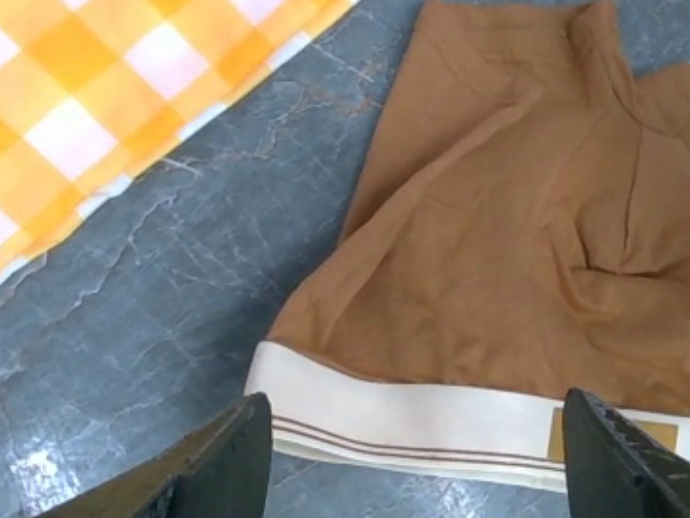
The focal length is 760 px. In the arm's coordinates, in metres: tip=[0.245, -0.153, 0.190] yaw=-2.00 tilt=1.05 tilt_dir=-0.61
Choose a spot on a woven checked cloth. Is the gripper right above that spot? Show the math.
Woven checked cloth: pixel (22, 61)
Where the gripper would land: (303, 415)
Offset right in the image ≈ -0.110 m
Offset up in the image ≈ 0.137 m
Image right, in the arm's axes = (cos(yaw), sin(yaw)) = (cos(-2.00), sin(-2.00)) = (-0.416, -0.909)
Image up, in the arm's axes = (-sin(yaw), cos(yaw)) = (0.909, -0.416)
Move = offset right * image right + offset up * image up = -0.110 * (-0.416, -0.909) + 0.137 * (0.909, -0.416) = (0.170, 0.043) m
New position = tip + move = (0.245, -0.153) + (0.170, 0.043) = (0.415, -0.110) m
Distance to move = sqrt(0.170^2 + 0.043^2) = 0.175 m
Lined up (within 0.02 m)? 0.175 >= 0.02, so no
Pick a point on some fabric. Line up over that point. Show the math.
Fabric: pixel (561, 220)
Where the gripper would land: (303, 415)
Offset right in the image ≈ 0.123 m
Offset up in the image ≈ 0.092 m
Image right, in the arm's axes = (cos(yaw), sin(yaw)) = (cos(-2.00), sin(-2.00)) = (-0.416, -0.909)
Image up, in the arm's axes = (-sin(yaw), cos(yaw)) = (0.909, -0.416)
Move = offset right * image right + offset up * image up = 0.123 * (-0.416, -0.909) + 0.092 * (0.909, -0.416) = (0.032, -0.150) m
New position = tip + move = (0.245, -0.153) + (0.032, -0.150) = (0.277, -0.303) m
Distance to move = sqrt(0.032^2 + (-0.150)^2) = 0.153 m
Lined up before moving (within 0.02 m)? 0.153 >= 0.02, so no
